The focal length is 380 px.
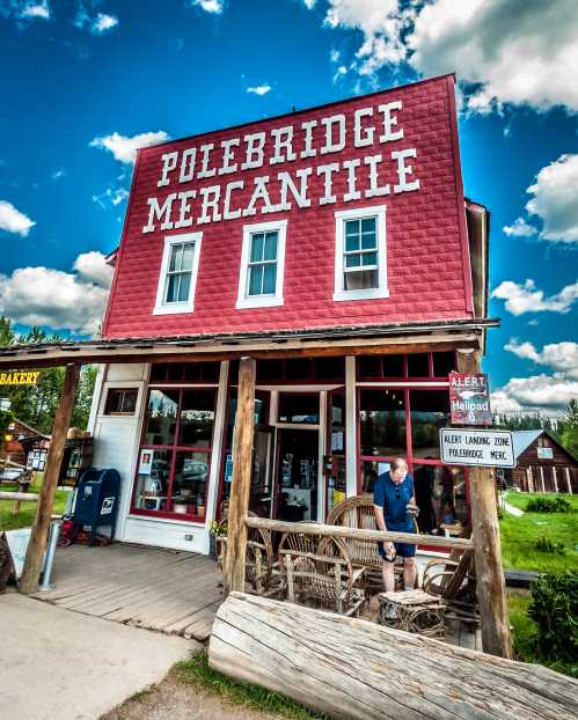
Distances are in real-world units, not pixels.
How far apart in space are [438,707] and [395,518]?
2125 mm

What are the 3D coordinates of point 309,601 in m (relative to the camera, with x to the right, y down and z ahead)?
(0.23, 2.69, 4.27)

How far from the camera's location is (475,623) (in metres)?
4.29

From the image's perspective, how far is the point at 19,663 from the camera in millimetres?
3396

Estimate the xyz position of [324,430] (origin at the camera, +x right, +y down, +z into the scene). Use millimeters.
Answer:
(711, 1387, 7586)

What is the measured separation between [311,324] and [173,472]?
426 centimetres

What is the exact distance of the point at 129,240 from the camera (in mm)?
9914

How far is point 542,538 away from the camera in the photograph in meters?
10.4

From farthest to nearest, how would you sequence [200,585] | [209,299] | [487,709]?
[209,299], [200,585], [487,709]

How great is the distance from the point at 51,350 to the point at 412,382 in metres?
5.68

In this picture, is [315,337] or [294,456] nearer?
[315,337]

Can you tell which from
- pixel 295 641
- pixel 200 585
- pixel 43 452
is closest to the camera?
pixel 295 641

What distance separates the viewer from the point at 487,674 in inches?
110

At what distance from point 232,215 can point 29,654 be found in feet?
27.1

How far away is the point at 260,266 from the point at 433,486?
565 centimetres

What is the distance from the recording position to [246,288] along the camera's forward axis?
849cm

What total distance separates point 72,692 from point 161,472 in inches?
210

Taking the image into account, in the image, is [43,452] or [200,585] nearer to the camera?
[200,585]

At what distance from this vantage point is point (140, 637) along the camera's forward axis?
401cm

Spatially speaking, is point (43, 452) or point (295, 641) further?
point (43, 452)

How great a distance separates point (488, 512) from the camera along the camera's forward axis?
3.46 metres

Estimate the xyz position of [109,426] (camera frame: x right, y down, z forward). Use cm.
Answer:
(-410, 152, 875)

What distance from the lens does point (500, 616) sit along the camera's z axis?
3.21 meters
